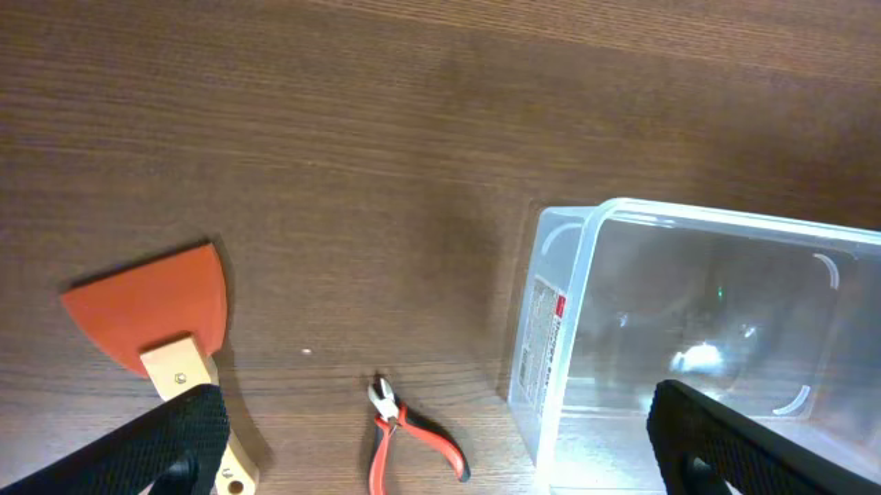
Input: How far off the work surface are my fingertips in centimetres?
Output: 22.8
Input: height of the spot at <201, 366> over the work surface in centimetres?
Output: 1.6
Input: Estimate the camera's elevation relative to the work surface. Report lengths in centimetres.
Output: 31.6
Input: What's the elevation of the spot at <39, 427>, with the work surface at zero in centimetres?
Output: 0.0
